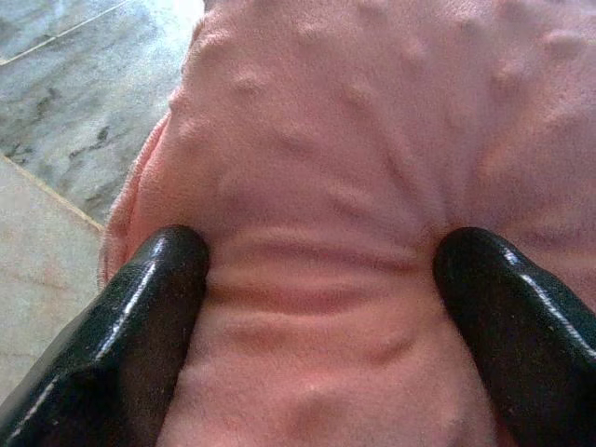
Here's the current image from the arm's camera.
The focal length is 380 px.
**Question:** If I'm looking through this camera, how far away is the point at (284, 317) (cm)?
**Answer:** about 8.3 centimetres

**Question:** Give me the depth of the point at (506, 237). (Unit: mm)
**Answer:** about 94 millimetres

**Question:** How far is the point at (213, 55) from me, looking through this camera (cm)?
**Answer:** about 9.3 centimetres

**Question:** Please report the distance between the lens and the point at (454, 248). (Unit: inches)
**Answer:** about 3.6 inches

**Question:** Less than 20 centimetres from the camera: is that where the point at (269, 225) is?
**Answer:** yes

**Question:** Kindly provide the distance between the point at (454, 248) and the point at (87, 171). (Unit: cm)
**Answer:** about 47.9 centimetres

